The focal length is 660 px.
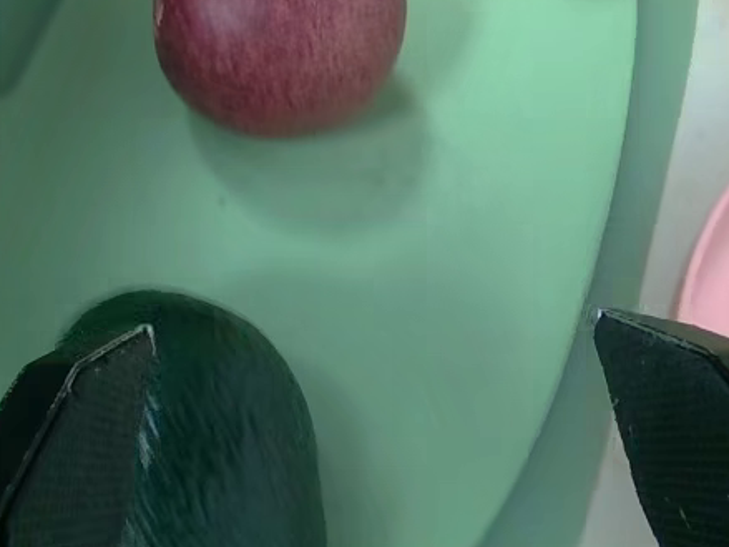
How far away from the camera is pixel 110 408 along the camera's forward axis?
0.08 metres

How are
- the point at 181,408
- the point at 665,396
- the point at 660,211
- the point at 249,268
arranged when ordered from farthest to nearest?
1. the point at 660,211
2. the point at 249,268
3. the point at 181,408
4. the point at 665,396

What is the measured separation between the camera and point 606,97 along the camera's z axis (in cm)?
22.1

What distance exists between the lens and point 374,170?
199mm

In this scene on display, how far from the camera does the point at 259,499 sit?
0.12 metres

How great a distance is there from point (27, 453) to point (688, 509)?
76 millimetres

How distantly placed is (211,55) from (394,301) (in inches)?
3.26

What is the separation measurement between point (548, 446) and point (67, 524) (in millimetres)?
150

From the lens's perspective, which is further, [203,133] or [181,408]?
[203,133]

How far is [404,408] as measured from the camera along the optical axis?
0.600 ft

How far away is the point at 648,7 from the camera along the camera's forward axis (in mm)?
234

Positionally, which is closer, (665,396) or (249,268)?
(665,396)

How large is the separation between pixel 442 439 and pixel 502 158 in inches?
3.46

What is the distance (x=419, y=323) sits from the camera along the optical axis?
0.624 ft

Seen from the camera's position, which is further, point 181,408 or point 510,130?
point 510,130

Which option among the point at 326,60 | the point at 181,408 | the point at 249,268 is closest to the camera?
the point at 181,408

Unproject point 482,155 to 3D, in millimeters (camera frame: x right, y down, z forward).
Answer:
(36, -36, 207)

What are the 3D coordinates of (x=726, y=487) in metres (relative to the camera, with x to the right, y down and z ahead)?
(0.040, 0.024, 0.075)

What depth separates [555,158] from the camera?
0.21 metres

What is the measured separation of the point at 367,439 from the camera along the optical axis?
178 millimetres

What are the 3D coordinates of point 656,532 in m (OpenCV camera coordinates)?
(0.039, 0.035, 0.089)

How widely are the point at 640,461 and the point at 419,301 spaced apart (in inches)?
4.03

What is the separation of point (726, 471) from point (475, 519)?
0.11 metres
